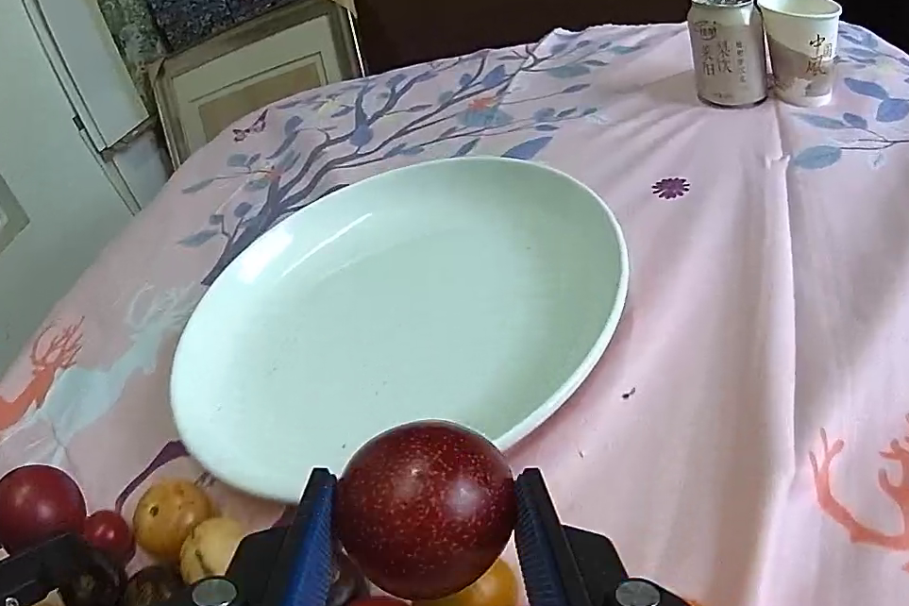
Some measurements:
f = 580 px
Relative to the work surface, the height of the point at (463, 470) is 0.11 meters.
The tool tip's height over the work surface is 0.09 meters.
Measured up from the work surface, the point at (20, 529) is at 0.09 meters.
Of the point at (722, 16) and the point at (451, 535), the point at (722, 16) is lower.
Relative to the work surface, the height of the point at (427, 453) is 0.11 meters.
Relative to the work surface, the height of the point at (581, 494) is 0.00 meters.
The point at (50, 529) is 0.08 meters above the work surface.
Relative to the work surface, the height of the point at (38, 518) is 0.09 meters.
